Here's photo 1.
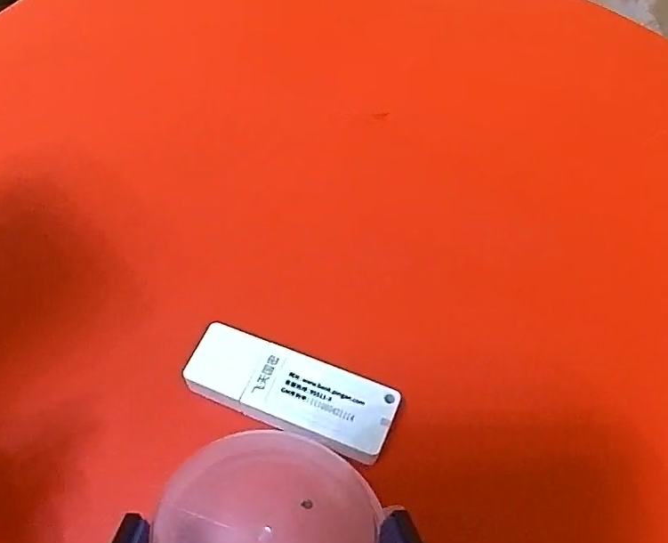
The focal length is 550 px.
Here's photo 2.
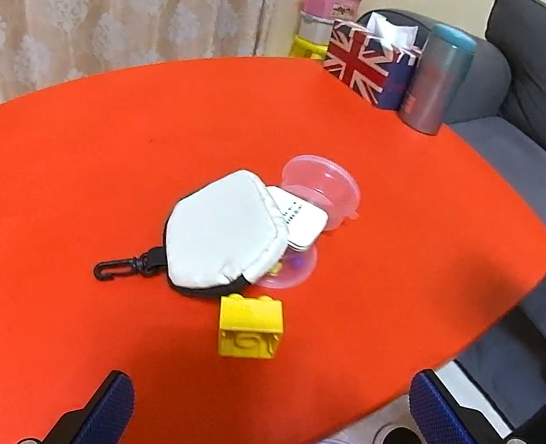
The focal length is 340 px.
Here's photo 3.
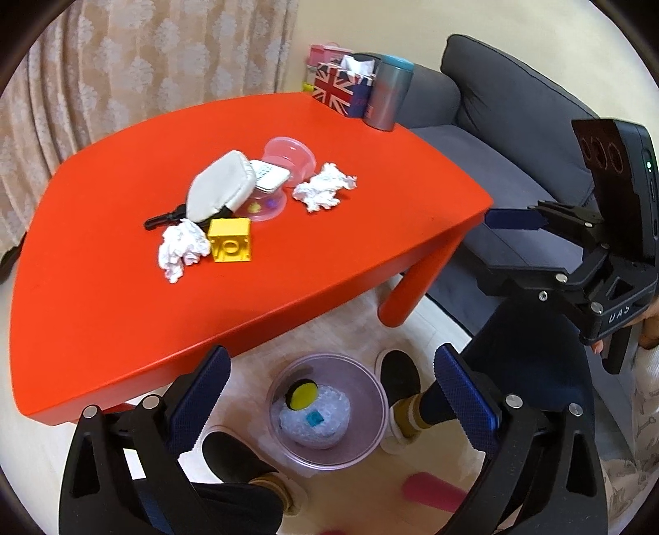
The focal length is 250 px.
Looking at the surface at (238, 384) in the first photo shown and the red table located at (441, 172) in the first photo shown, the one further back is the red table located at (441, 172) in the first photo shown.
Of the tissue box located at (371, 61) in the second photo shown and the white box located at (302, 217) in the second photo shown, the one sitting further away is the tissue box.
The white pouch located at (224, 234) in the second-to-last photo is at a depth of 19.6 cm.
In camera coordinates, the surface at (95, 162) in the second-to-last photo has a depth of 28.6 cm.
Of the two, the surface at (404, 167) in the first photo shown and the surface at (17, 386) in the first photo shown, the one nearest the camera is the surface at (17, 386) in the first photo shown.
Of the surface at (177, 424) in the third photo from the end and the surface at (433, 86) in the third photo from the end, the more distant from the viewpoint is the surface at (433, 86) in the third photo from the end.
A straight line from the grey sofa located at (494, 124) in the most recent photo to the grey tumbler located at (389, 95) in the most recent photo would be 65.9 cm long.
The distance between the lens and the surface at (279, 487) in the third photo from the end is 11.5 cm.
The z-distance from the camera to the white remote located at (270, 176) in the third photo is 22.7 cm.
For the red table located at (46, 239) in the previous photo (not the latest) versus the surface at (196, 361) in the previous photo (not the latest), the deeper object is the red table located at (46, 239) in the previous photo (not the latest).
